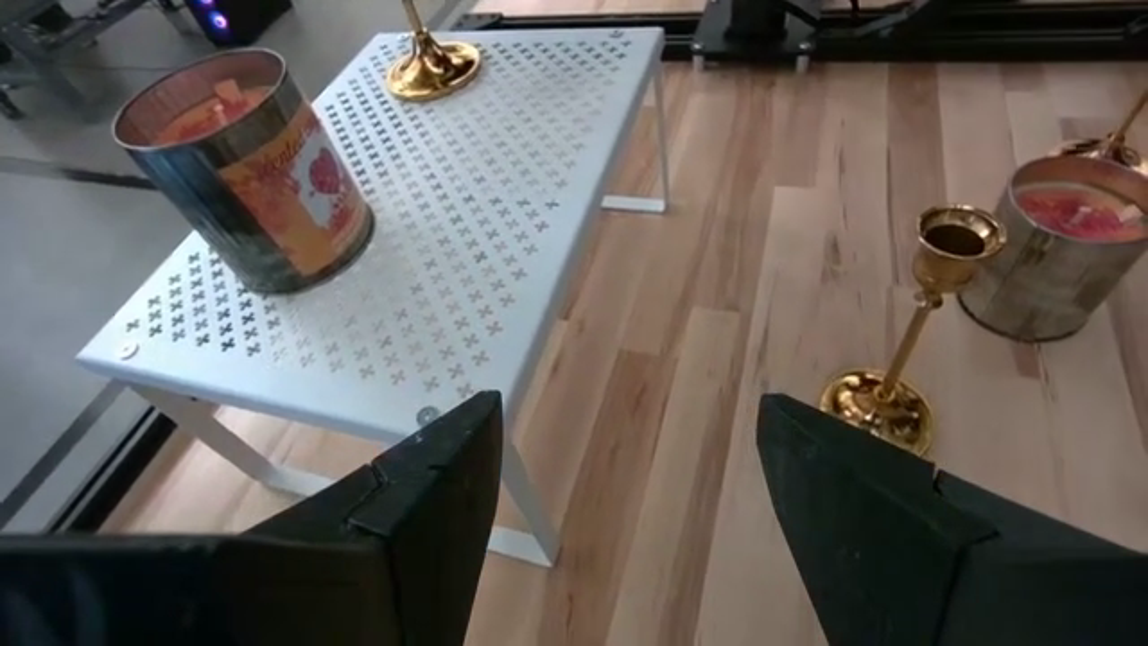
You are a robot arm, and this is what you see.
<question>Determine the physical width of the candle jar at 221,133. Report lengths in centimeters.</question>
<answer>About 7.0cm.</answer>
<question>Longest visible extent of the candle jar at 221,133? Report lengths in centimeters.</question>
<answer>About 11.3cm.</answer>
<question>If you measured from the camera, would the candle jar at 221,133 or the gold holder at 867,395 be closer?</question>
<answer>The candle jar.</answer>
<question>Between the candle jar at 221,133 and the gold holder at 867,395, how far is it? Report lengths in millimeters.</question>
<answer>About 364mm.</answer>
